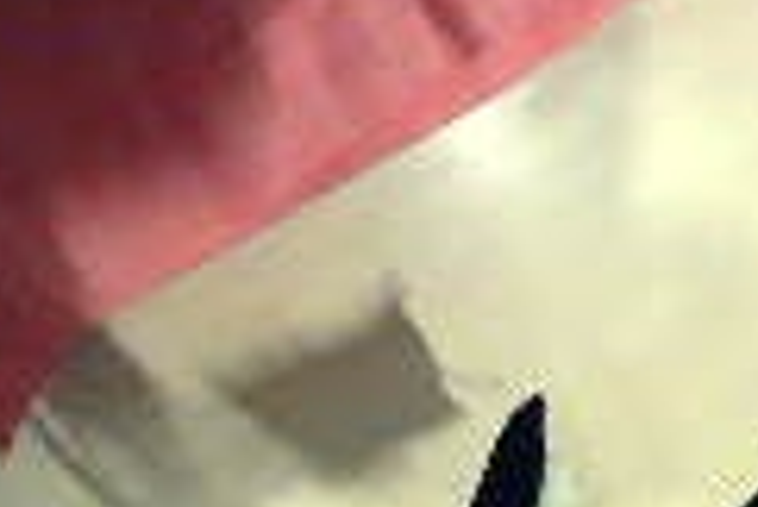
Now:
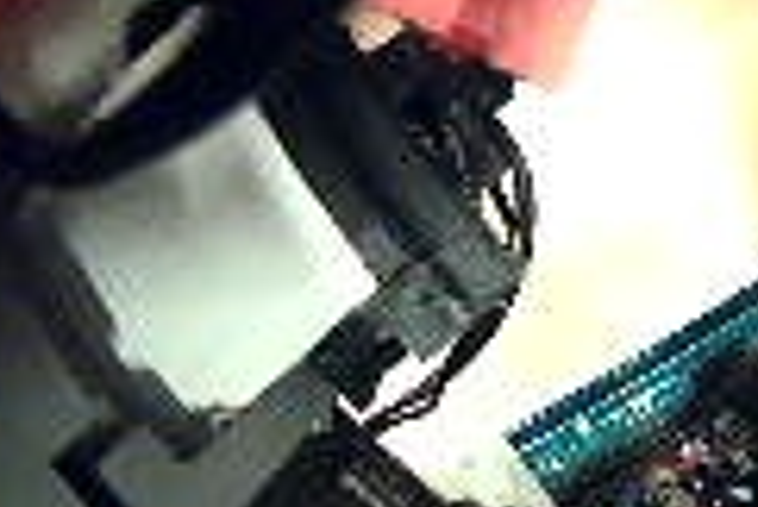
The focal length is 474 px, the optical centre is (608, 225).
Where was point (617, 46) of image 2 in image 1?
[679, 69]
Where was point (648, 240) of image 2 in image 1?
[737, 395]
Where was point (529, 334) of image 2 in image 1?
out of view
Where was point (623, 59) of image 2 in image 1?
[692, 94]
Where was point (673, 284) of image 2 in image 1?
out of view
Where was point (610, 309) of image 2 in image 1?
[681, 500]
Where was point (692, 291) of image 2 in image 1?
out of view
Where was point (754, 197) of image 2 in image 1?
out of view
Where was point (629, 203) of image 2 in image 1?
[710, 352]
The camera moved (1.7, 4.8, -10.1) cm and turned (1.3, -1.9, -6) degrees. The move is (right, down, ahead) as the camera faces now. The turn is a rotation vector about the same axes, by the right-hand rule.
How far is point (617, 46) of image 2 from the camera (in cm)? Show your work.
Same point in image 1: (679, 69)
Lens distortion: small
Corrected for the turn = (679, 69) rotated by (-1.3, 1.9, 6) degrees = (710, 89)
Shift in x = 710 - 617 = 93 px
Pixels from centre = 710 - 608 = 102 px
Depth = (focal length × move right - pixels from centre × move ahead) / shift = (474 × 1.7 - 102 × (-10.1)) / 93 = (805.8 - (-1030.2)) / 93 = 1836 / 93 = 19.7 cm
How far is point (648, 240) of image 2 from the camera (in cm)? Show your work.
Same point in image 1: (737, 395)
Lens distortion: too large to triangulate
Depth ≈ 22.8 cm
